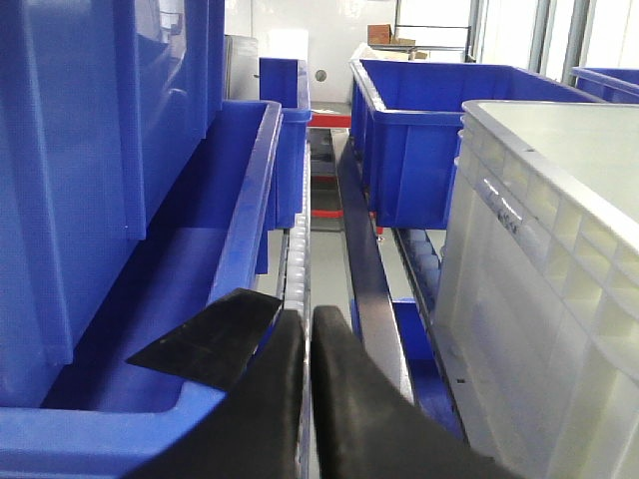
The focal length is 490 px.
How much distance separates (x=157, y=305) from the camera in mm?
487

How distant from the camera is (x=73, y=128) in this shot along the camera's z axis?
0.669ft

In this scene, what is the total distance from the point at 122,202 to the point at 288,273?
1.099 ft

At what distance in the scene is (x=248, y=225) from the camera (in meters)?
0.302

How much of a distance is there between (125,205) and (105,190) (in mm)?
28

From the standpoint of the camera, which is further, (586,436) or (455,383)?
(455,383)

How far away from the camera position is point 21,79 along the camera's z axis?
0.161 metres

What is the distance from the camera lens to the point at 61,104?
192 mm

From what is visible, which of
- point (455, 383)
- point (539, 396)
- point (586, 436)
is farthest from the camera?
point (455, 383)

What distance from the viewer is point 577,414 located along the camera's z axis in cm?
23.1

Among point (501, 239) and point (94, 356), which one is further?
point (94, 356)

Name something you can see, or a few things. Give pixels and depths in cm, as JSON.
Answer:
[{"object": "roller track", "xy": [297, 249], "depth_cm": 63.7}, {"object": "blue bin", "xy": [199, 249], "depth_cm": 58.7}]

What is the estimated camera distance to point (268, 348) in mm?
96

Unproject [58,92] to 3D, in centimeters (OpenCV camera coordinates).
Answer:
(-9.4, -4.8, 19.0)

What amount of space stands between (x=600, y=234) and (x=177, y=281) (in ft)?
1.355

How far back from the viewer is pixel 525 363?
30.2cm

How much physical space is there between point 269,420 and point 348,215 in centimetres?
60.1

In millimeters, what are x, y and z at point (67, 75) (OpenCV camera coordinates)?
(-93, -56, 195)
